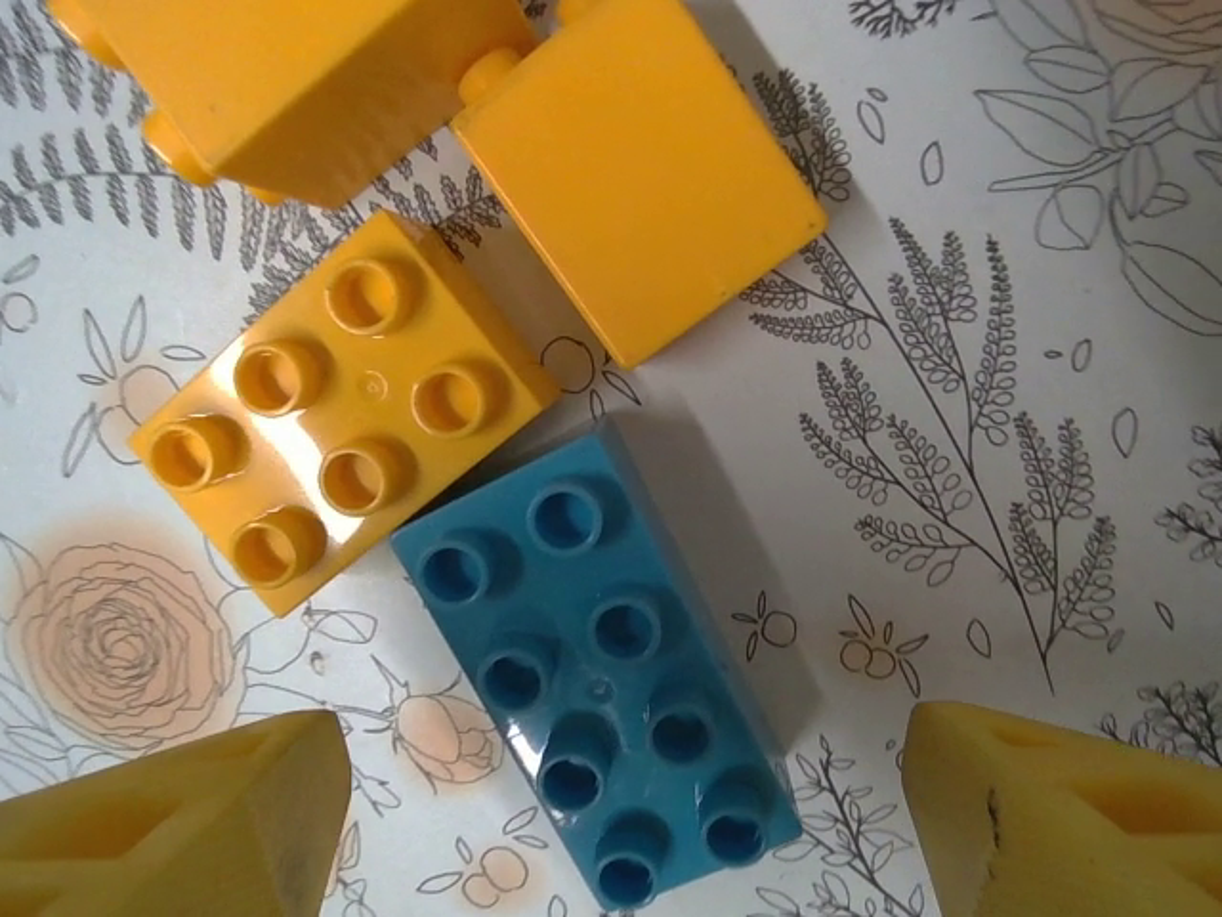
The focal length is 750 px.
Moving the yellow studded brick at (335, 430) only sideways to close the gap with the blue brick at (602, 717), does it go right or left? Answer in JSON. -> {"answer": "right"}
If someone named the wrong side of the blue brick at (602, 717) for the yellow studded brick at (335, 430) from the camera's view, which side would a correction say: right or left? Answer in JSON. -> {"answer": "left"}
